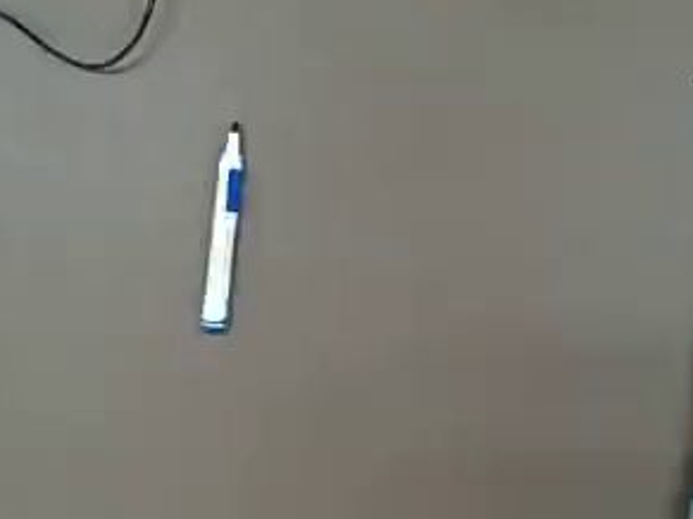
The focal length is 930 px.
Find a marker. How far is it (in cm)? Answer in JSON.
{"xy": [229, 165], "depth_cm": 59.7}
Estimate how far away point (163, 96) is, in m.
0.60
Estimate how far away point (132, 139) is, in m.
0.60
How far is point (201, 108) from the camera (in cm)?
59.9
